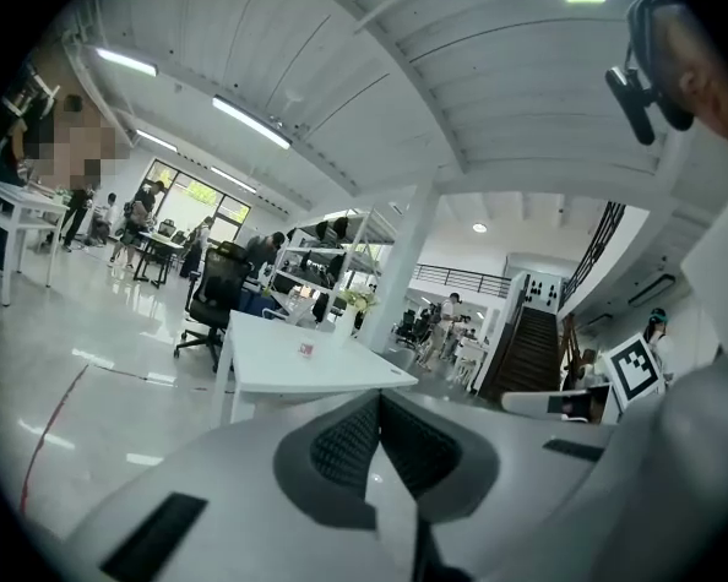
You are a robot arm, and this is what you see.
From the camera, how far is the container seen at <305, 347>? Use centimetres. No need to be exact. 59cm
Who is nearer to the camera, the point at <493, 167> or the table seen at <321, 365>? The table seen at <321, 365>
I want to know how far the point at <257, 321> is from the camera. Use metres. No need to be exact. 0.81m
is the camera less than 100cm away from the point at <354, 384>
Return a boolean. True
